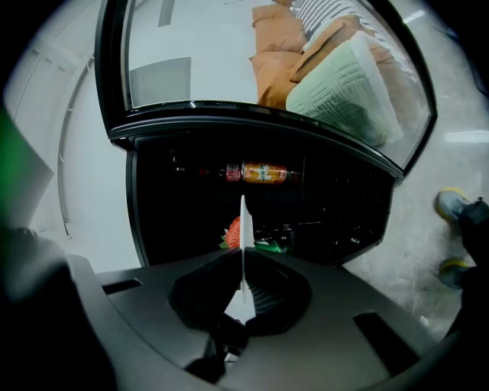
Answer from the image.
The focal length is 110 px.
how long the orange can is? 113 mm.
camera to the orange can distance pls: 273 mm.
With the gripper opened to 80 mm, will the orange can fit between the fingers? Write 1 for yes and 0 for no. 1
